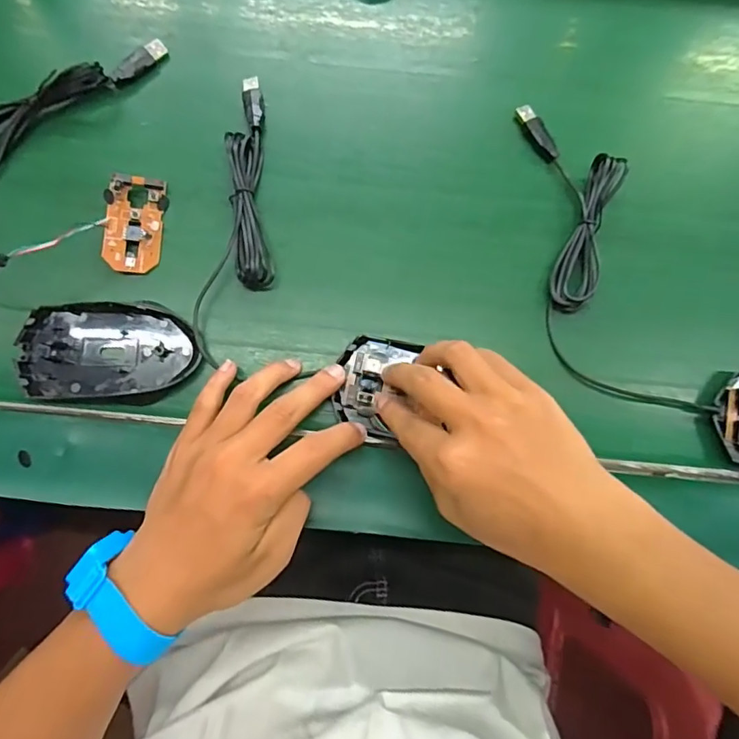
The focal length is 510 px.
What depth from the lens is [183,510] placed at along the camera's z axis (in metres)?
0.275

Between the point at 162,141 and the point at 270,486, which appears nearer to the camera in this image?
the point at 270,486

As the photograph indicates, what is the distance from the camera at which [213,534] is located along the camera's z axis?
0.269 m

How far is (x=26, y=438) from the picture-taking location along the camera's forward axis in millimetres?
312

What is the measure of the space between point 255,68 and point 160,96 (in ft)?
0.240

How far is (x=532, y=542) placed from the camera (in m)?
0.246

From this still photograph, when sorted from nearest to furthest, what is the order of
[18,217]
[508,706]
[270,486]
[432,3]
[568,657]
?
[270,486] < [18,217] < [432,3] < [508,706] < [568,657]

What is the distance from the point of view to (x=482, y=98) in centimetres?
36.8

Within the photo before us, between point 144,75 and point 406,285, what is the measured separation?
0.249 metres

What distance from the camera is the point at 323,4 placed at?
0.369 m

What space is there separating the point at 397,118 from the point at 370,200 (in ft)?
0.218

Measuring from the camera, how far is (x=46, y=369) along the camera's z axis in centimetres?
31.8

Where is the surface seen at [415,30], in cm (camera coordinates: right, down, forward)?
(3.5, -26.4, 37.1)

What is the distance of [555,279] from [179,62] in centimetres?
31.7

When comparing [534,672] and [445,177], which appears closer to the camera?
[445,177]

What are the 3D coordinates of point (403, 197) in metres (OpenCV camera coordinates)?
(0.025, -0.129, 0.367)

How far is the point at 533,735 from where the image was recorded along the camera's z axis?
43.2cm

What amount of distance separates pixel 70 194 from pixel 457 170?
0.912 feet

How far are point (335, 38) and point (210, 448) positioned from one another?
1.026ft

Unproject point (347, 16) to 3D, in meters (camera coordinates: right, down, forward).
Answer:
(-0.018, -0.275, 0.368)

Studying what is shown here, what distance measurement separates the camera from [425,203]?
0.369 meters

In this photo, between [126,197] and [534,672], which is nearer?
[126,197]

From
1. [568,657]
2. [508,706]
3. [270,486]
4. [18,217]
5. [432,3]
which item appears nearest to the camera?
[270,486]
